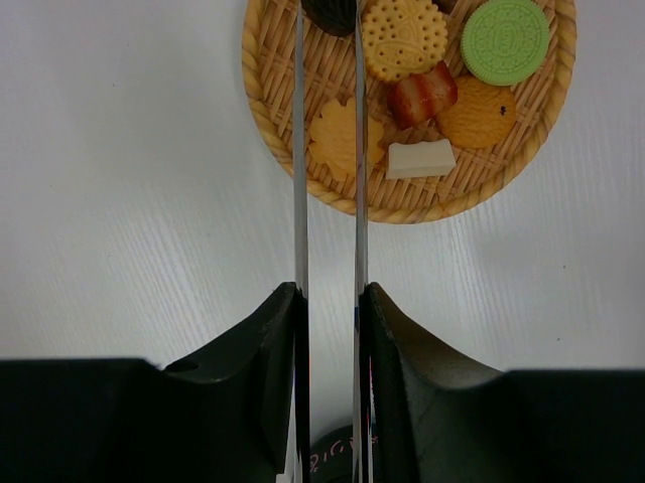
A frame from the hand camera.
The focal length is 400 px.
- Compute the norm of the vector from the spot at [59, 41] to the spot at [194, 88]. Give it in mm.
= 80
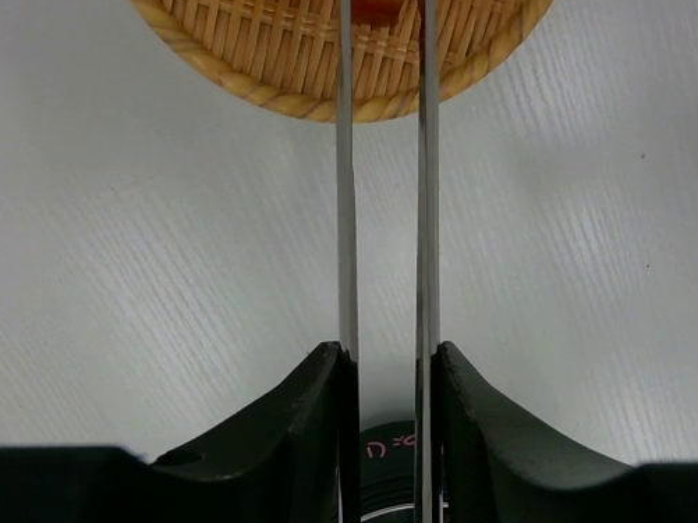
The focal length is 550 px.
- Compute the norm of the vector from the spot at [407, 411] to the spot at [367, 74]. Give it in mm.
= 169
